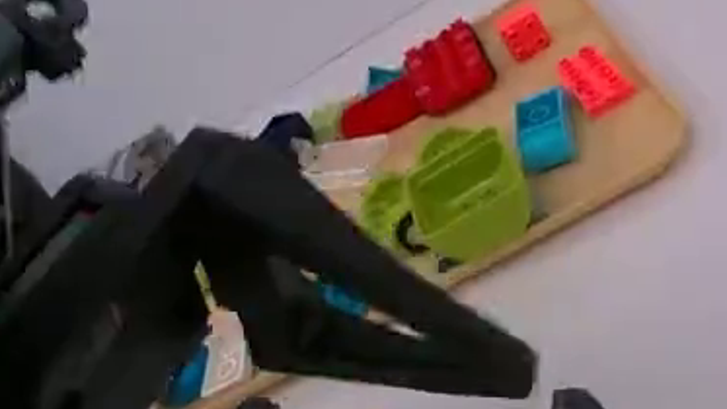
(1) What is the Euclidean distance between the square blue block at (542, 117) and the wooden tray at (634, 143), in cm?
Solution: 5.9 cm
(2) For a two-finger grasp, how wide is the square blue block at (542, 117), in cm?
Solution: 3.3 cm
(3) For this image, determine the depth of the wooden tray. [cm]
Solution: 44.5 cm
